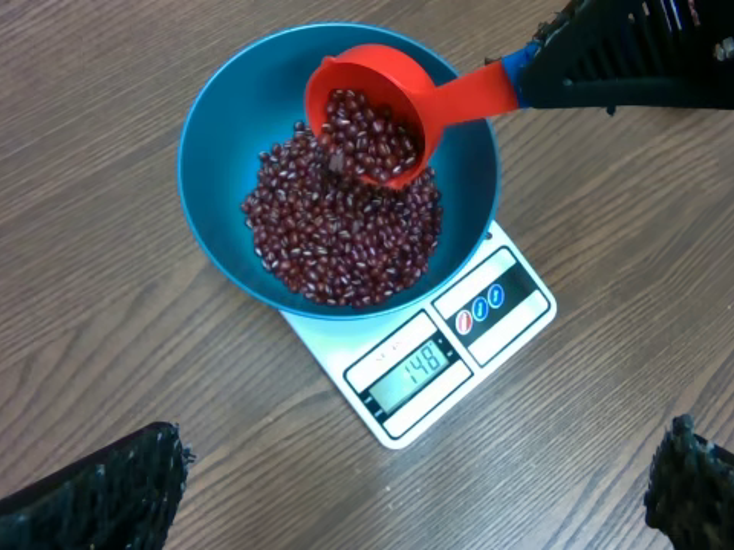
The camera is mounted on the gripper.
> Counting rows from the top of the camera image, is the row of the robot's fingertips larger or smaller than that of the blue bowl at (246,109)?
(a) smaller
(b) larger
b
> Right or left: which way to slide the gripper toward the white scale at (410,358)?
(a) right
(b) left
b
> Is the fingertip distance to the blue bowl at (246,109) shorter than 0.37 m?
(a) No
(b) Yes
b
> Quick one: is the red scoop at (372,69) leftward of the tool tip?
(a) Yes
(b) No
a
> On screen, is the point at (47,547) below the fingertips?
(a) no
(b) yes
b
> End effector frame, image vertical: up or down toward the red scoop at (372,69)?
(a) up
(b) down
a
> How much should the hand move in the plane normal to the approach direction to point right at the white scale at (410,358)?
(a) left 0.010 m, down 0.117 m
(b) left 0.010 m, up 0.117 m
a
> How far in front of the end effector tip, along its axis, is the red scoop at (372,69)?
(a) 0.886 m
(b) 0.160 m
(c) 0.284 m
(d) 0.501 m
b
